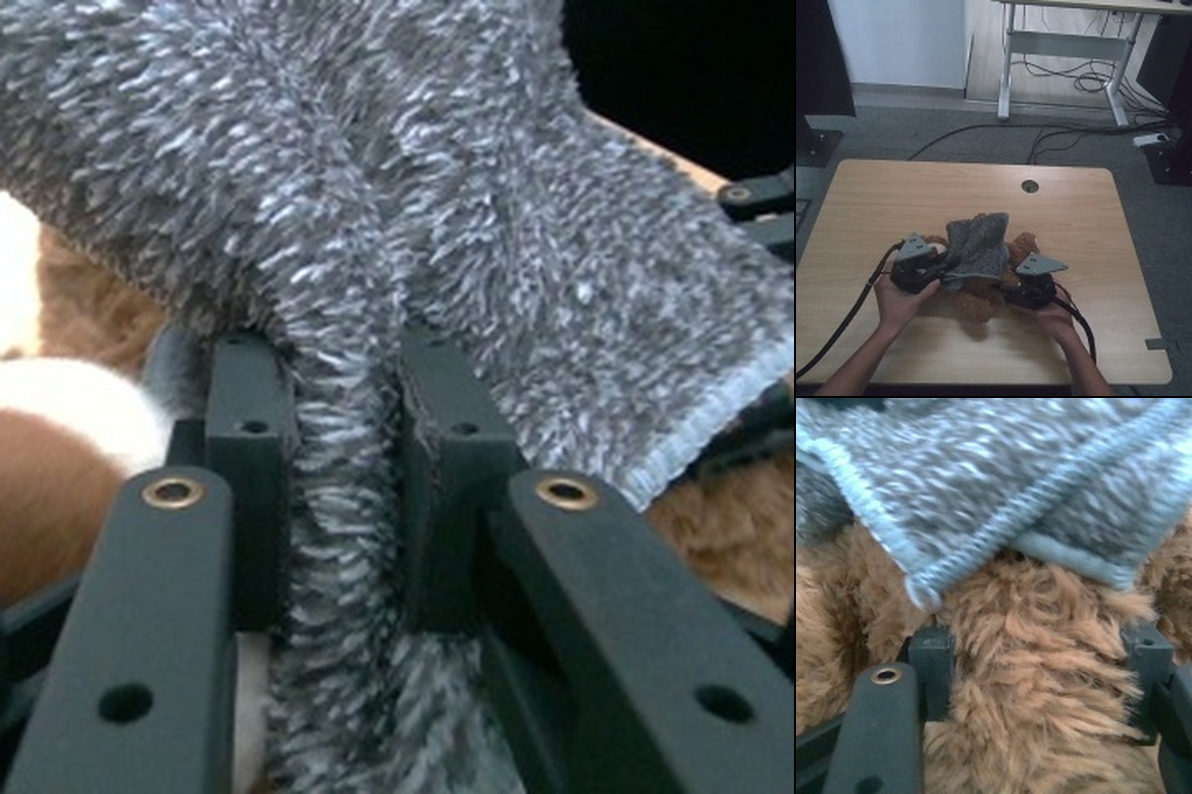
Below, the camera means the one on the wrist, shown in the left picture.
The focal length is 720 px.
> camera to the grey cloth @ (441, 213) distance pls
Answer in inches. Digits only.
4.6
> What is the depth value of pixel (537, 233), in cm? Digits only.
13.7
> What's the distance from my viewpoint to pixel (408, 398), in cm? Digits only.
9.4
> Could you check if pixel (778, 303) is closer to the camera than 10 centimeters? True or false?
false
